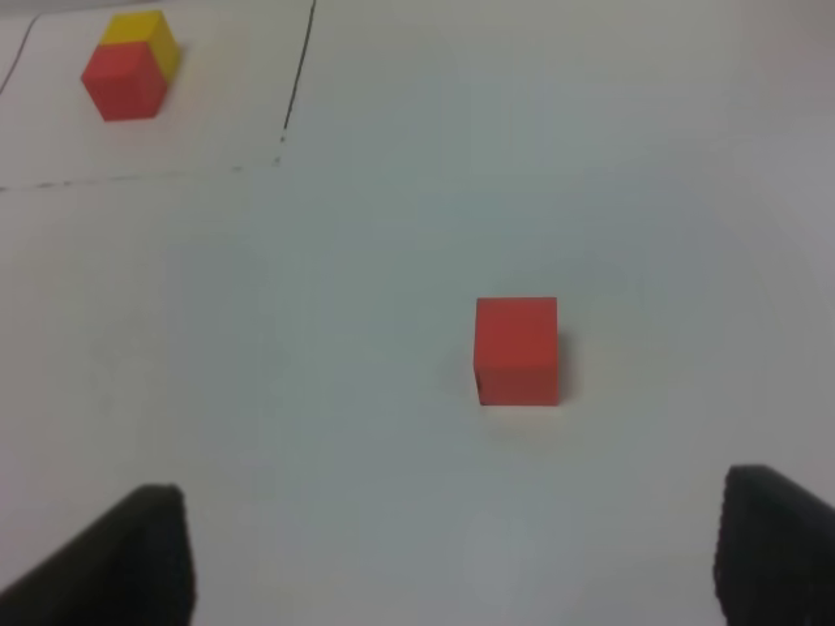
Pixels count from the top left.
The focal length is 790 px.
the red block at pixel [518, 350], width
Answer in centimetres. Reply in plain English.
To fit around the red block at pixel [518, 350], the fingers should spread 3.9 cm.

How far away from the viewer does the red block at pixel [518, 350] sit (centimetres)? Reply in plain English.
The camera is separated from the red block at pixel [518, 350] by 37.7 cm.

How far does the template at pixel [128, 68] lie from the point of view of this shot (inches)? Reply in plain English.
Measured from the camera, the template at pixel [128, 68] is 22.3 in away.

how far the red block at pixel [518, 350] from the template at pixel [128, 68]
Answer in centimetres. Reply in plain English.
Measured in 3D, the distance from the red block at pixel [518, 350] to the template at pixel [128, 68] is 36.9 cm.

